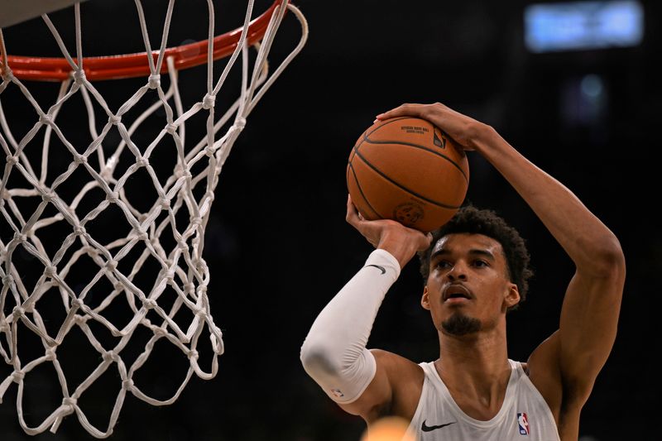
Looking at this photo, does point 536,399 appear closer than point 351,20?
Yes

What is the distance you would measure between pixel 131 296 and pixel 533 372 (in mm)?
1501

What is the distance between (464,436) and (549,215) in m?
0.70

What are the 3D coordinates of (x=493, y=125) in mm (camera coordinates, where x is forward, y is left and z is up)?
(17703, -1812, 1060)

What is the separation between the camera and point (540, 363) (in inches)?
198

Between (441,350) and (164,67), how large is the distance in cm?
145

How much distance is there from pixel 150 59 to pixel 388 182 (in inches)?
32.3

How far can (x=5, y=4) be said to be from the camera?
3.71 m

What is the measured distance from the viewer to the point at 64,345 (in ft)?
42.0

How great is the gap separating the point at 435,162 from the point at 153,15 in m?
11.8

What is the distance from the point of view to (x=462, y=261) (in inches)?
203

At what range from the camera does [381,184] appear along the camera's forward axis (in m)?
4.47

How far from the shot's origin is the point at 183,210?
44.3 ft

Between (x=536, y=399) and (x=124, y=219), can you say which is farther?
(x=124, y=219)

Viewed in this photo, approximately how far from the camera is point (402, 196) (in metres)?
4.43

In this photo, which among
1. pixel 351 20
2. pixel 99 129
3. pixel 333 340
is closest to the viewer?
pixel 333 340

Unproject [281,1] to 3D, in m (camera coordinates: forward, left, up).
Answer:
(5.14, 0.16, 0.71)

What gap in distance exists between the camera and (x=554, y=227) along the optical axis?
4.53 meters

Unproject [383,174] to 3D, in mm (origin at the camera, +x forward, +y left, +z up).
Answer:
(4465, -148, 130)

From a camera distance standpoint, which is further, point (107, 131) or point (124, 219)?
point (124, 219)

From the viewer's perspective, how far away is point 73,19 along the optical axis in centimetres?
1486

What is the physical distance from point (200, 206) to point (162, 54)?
2.15ft

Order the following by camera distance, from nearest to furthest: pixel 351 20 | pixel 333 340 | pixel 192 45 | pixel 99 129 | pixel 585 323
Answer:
pixel 333 340
pixel 585 323
pixel 192 45
pixel 99 129
pixel 351 20
